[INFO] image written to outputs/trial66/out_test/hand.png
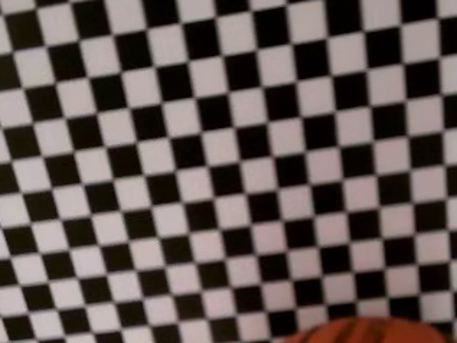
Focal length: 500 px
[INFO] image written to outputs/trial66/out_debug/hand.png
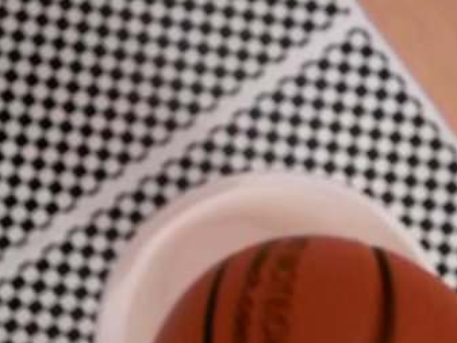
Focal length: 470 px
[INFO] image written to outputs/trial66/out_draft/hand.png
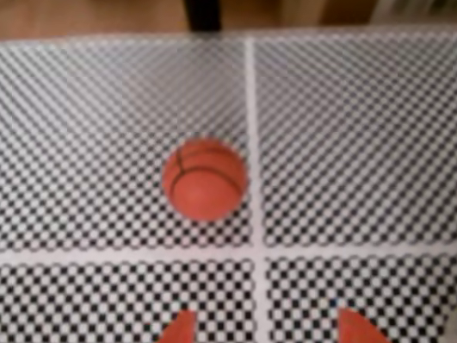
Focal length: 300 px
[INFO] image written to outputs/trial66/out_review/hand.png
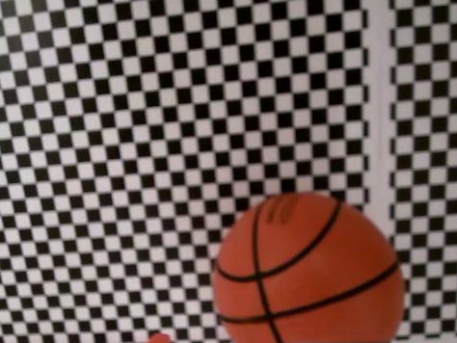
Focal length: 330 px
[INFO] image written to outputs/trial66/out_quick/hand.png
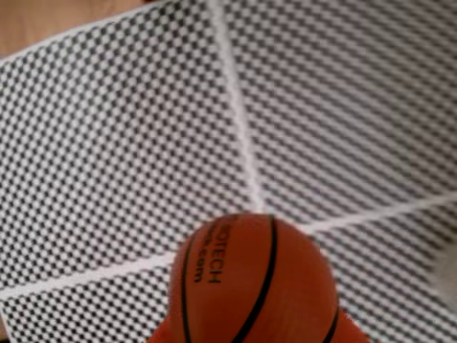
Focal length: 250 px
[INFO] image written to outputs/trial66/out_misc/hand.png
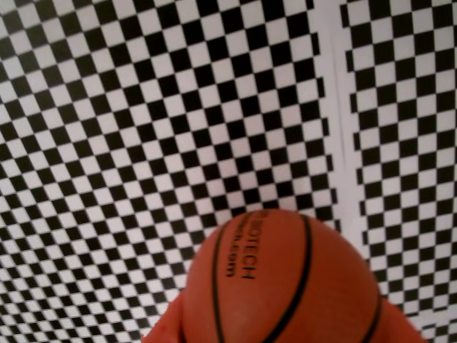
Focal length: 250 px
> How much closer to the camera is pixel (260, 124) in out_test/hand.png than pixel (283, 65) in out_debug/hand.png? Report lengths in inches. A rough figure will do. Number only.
5
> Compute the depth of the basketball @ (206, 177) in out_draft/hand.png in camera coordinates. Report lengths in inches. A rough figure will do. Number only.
7
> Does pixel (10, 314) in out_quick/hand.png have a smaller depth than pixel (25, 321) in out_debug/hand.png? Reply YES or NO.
NO
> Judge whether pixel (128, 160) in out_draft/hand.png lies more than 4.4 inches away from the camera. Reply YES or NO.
YES
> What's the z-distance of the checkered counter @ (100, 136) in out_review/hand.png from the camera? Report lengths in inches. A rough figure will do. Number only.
6
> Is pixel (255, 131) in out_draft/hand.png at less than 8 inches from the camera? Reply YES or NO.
NO
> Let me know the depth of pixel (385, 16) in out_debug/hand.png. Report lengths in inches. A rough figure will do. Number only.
9
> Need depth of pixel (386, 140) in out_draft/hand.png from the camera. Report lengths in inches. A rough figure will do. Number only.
10
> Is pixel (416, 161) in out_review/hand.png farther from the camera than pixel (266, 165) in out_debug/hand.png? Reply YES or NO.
NO
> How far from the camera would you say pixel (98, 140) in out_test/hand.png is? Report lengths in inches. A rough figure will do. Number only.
4
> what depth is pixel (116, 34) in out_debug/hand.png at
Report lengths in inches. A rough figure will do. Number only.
9
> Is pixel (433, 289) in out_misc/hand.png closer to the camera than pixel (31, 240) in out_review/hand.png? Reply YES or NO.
YES
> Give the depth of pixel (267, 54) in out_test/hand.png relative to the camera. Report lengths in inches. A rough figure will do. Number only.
4
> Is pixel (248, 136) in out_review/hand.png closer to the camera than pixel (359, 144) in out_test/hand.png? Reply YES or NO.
NO
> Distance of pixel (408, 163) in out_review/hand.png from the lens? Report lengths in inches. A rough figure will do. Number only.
6
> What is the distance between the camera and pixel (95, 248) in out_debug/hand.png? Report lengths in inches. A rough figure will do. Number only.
8
